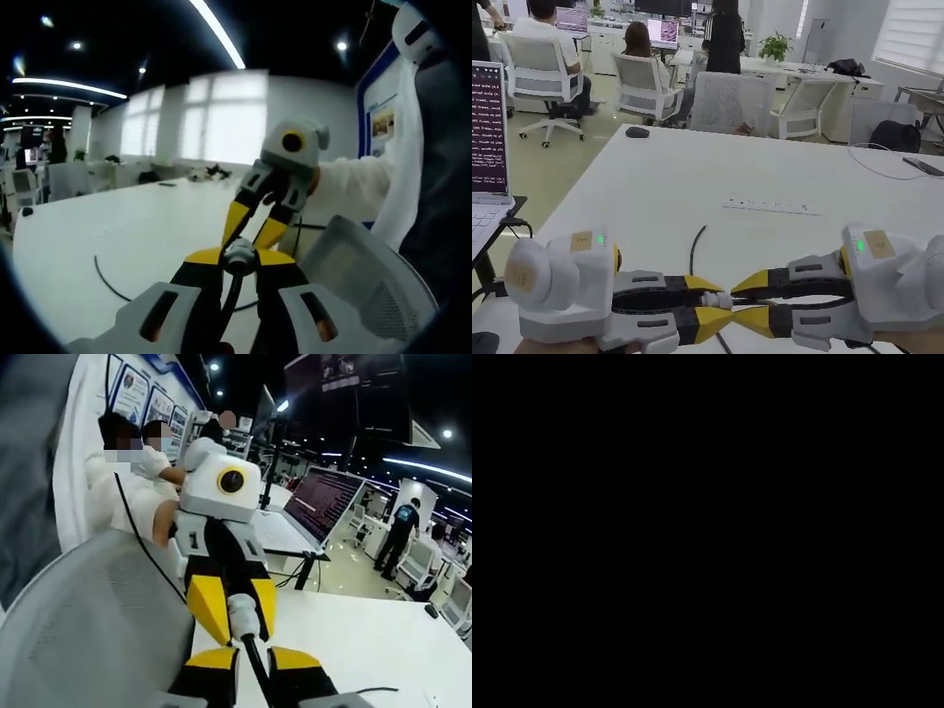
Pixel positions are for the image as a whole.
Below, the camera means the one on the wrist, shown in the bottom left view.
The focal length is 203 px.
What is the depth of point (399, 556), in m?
2.765
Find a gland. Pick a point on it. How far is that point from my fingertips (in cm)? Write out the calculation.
Where the fingertips would meet: pixel (263, 650), depth ≈ 12.5 cm
Gland: pixel (242, 609), depth ≈ 13.1 cm
Forward = object depth − fingertip depth = 13.1 − 12.5 = 0.6 cm
Right of the fingertips ≈ -1.4 cm
Down from the fingertips ≈ -2.8 cm
Distance = √(forward² + right² + down²) = √(0.6² + (-1.4)² + (-2.8)²) = 3.2 cm
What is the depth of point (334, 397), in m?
0.438
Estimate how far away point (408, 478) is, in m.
4.339
